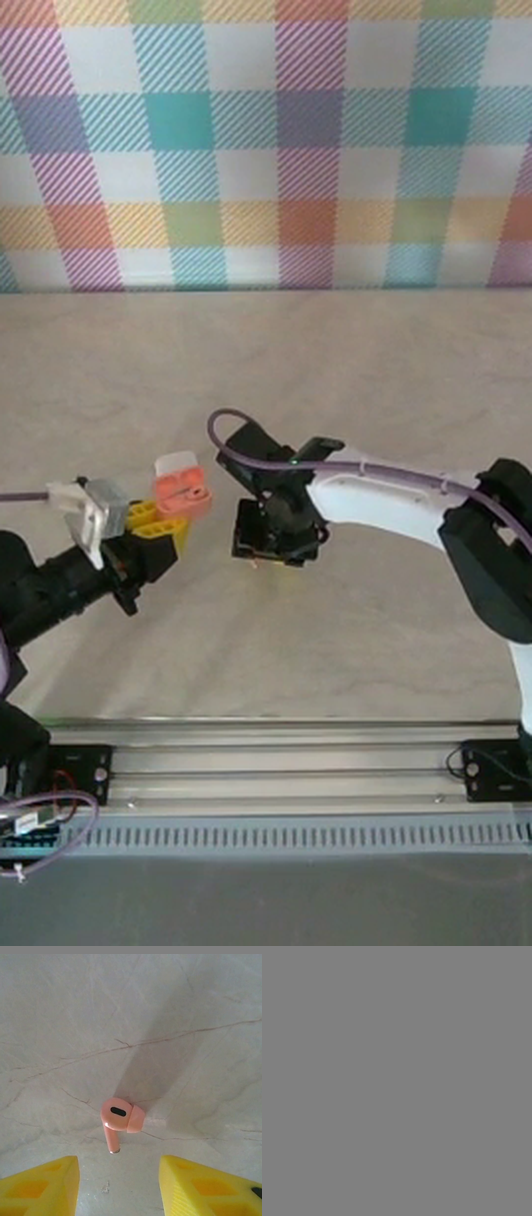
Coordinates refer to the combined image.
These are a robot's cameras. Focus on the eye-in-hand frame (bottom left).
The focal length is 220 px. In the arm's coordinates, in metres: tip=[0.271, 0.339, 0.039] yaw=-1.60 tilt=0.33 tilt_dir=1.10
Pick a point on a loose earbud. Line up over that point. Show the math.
Loose earbud: pixel (118, 1118)
Going straight down, the gripper lands at: (131, 1136)
Error right in the image ≈ -0.004 m
Error up in the image ≈ 0.014 m
Image right, in the arm's axes = (cos(yaw), sin(yaw)) = (cos(-1.60), sin(-1.60)) = (-0.029, -1.000)
Image up, in the arm's axes = (-sin(yaw), cos(yaw)) = (1.000, -0.029)
Move = error right × image right + error up × image up = -0.004 × (-0.029, -1.000) + 0.014 × (1.000, -0.029) = (0.014, 0.004) m
New position = tip + move = (0.271, 0.339) + (0.014, 0.004) = (0.285, 0.343) m
Length of the move = √(0.014² + 0.004²) = 0.015 m
Lined up before moving (within 0.02 m)? 0.015 < 0.02, so yes
